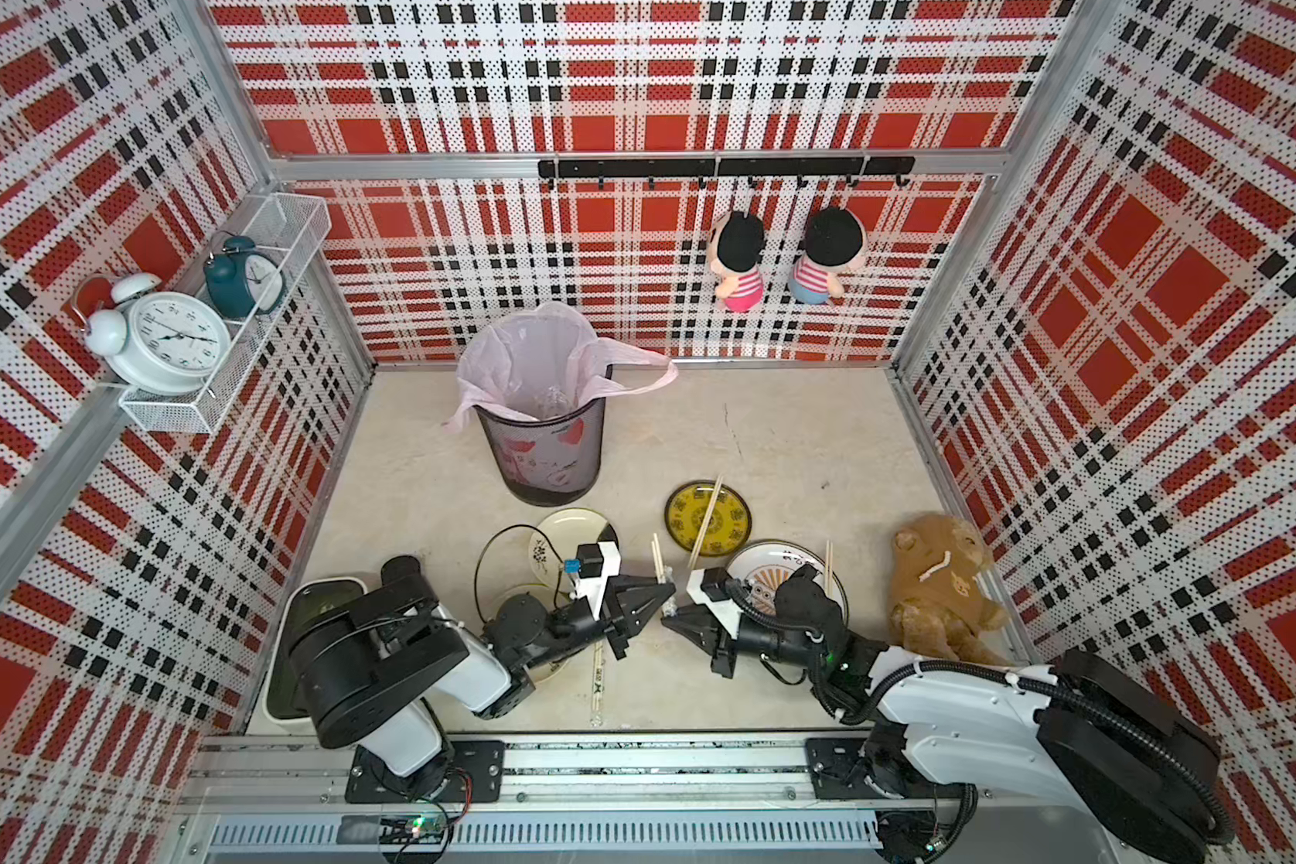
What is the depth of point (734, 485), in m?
1.042
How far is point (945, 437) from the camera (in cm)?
113.0
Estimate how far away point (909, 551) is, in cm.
83.3
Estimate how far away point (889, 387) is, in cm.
120.3
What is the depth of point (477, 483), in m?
1.055
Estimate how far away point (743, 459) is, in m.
1.075
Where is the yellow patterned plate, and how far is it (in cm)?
(728, 527), 98.2 cm
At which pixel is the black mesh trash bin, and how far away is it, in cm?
(543, 461), 88.8 cm
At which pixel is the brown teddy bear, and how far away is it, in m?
(939, 608), 0.796 m
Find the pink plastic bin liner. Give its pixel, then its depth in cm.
(547, 360), 96.0 cm
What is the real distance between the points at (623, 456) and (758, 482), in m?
0.257
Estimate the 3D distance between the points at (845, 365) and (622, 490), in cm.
61.1
